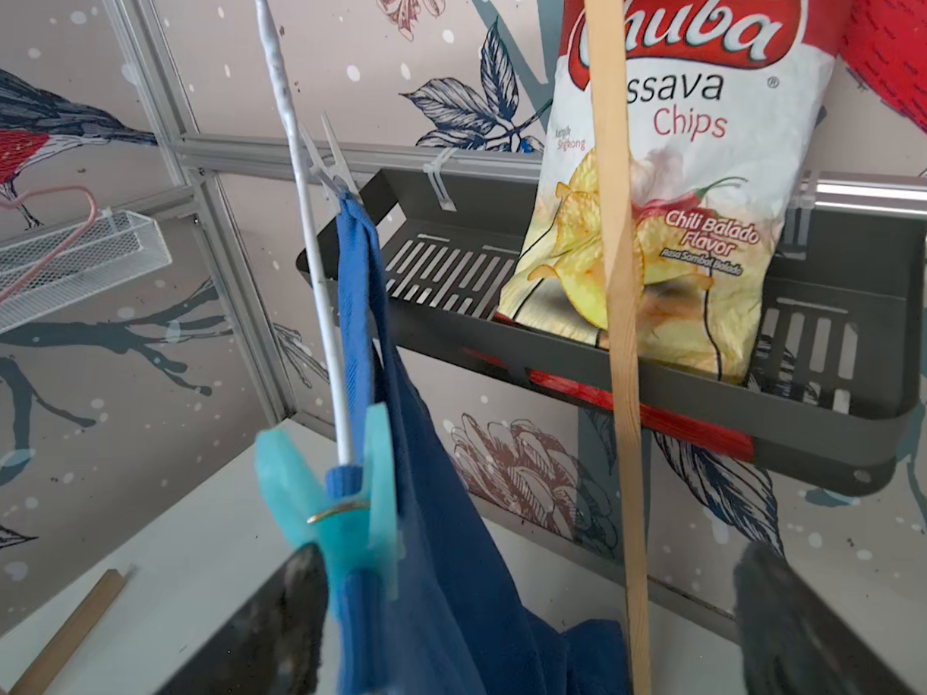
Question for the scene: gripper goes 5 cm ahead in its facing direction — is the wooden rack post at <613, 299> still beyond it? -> yes
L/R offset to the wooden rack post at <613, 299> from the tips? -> Something like 1.3 in right.
